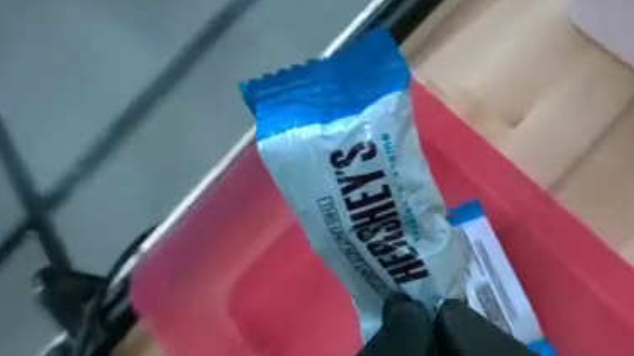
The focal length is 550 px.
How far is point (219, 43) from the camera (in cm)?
160.2
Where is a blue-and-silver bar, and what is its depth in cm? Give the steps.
Position in the image: (365, 192)
Edge pixels: (313, 60), (408, 294)
Apparent size = √((408 − 313)² + (294 − 60)²) = 253 px
Real size ≈ 4.6 cm
Depth = focal length × real size ÷ apparent size = 550 × 4.6 ÷ 253 = 10.0 cm
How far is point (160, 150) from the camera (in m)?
1.58
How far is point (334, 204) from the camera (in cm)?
9.5
